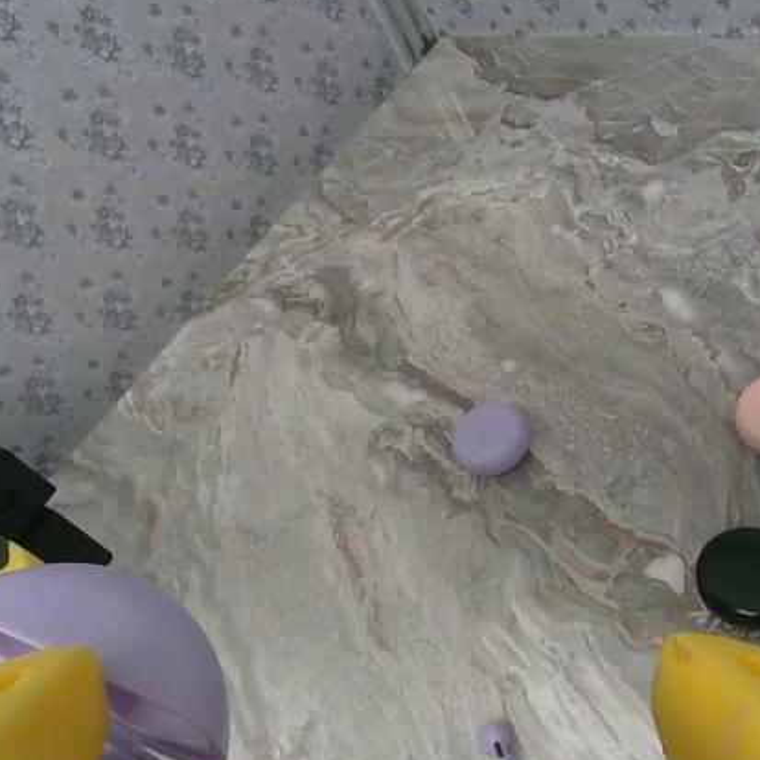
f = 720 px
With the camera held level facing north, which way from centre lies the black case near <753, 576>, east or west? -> east
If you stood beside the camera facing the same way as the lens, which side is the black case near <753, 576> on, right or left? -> right
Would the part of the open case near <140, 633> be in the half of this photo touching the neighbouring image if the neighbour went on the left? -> yes
